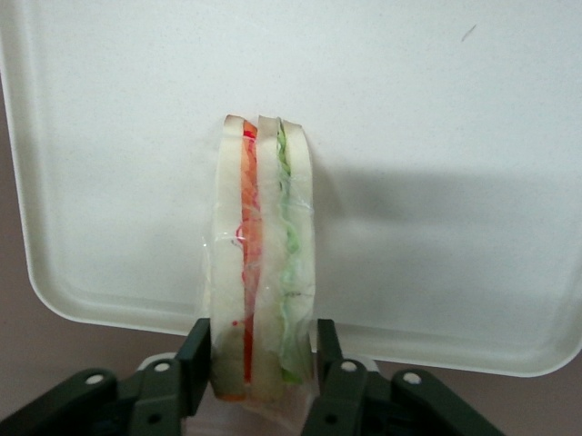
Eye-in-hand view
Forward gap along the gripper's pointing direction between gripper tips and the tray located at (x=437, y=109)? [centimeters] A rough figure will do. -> About 5 cm, forward only.
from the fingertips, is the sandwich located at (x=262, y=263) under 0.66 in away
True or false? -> False
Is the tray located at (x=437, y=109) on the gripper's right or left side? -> The tray located at (x=437, y=109)? right.
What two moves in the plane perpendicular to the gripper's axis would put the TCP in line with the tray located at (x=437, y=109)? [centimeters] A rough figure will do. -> It's 9 cm right and 11 cm up.
